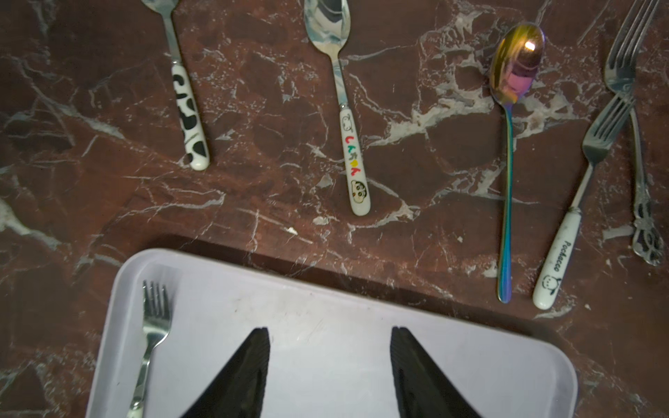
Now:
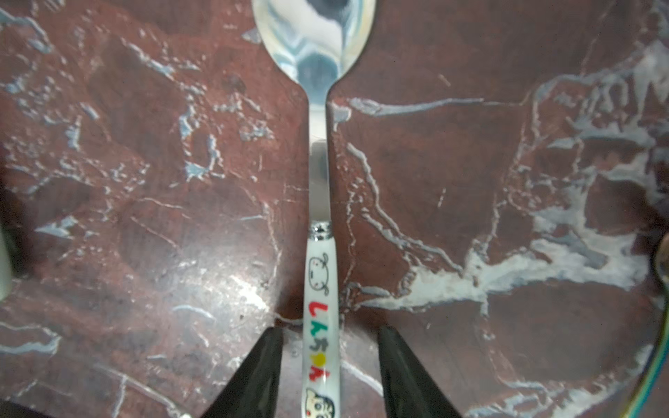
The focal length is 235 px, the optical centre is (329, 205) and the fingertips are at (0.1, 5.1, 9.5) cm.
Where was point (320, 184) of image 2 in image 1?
[341, 91]
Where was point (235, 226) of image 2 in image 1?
[306, 119]
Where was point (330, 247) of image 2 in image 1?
[350, 112]
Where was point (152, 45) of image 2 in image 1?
[265, 51]
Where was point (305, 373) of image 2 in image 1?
[349, 173]
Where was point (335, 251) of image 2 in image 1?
[352, 116]
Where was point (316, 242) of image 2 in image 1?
[344, 110]
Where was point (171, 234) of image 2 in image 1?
[277, 129]
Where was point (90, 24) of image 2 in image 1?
[240, 47]
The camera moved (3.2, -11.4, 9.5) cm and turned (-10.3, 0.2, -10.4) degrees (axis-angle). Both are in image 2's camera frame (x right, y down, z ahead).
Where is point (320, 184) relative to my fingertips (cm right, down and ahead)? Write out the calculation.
Same point in image 1: (341, 91)
Lens distortion: small, but non-square pixels can throw off triangulation
Estimated depth ≈ 8.5 cm
Right of the camera = (x - centre x) × depth / focal length = (320 - 329) × 8.5 / 235 = -0.3 cm
Down from the camera = (y - centre y) × depth / focal length = (184 - 205) × 8.5 / 235 = -0.8 cm
From the fingertips = (right, down, depth) - fingertips = (-0.3, -0.8, 8.5) - (0.1, 5.1, 9.5) = (-0.4, -5.9, -1.0) cm
Between the fingers? no
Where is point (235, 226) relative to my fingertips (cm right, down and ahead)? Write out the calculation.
Same point in image 1: (306, 119)
Lens distortion: small, but non-square pixels can throw off triangulation
Estimated depth ≈ 9.1 cm
Right of the camera = (x - centre x) × depth / focal length = (235 - 329) × 9.1 / 235 = -3.6 cm
Down from the camera = (y - centre y) × depth / focal length = (226 - 205) × 9.1 / 235 = 0.8 cm
From the fingertips = (right, down, depth) - fingertips = (-3.6, 0.8, 9.1) - (0.1, 5.1, 9.5) = (-3.7, -4.3, -0.4) cm
Between the fingers? no
